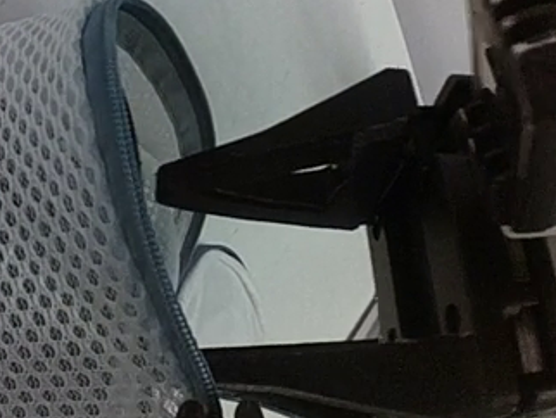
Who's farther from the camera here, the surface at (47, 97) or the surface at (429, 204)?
the surface at (429, 204)
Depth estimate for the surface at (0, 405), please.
100 mm
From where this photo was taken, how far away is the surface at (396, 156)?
177 mm
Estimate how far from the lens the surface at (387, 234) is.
195 mm
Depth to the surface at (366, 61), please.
555 mm
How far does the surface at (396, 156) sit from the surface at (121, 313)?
104 mm
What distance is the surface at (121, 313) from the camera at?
102 mm
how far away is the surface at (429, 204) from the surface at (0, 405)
119 mm
